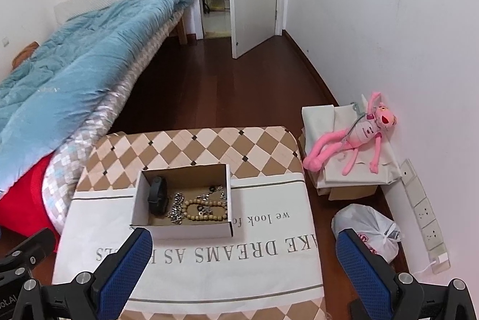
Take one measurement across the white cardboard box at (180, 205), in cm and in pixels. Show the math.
True size ≈ 13.9 cm
Endpoints: (179, 167), (182, 239)
Apparent size = sqrt((182 - 179)^2 + (239 - 167)^2) = 72 px
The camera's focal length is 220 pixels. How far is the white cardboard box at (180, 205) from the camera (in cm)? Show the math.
Depth = focal length * true size / apparent size = 220 * 13.9 / 72 = 42.5 cm
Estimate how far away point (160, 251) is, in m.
0.39
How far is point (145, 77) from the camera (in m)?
1.65
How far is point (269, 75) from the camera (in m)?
1.59
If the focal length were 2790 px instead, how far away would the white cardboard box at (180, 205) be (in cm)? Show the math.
Depth = focal length * true size / apparent size = 2790 * 13.9 / 72 = 538.6 cm
